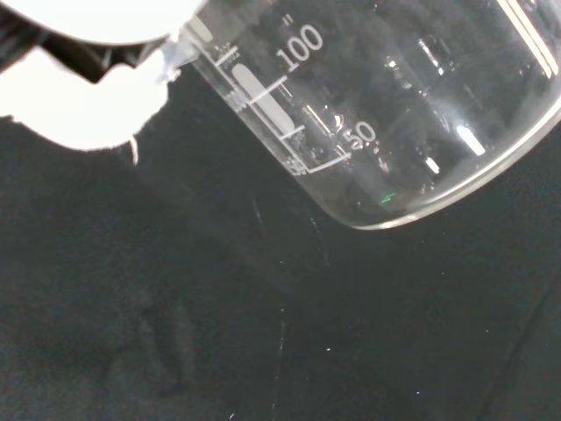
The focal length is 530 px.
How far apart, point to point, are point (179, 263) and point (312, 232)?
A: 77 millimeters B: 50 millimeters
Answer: A: 77 millimeters
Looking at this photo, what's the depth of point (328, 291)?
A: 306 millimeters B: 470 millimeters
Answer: A: 306 millimeters
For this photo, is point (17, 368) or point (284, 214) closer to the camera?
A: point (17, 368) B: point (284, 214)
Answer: A: point (17, 368)
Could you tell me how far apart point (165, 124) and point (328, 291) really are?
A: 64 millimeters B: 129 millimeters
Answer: B: 129 millimeters
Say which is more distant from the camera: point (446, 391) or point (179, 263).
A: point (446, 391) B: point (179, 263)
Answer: A: point (446, 391)
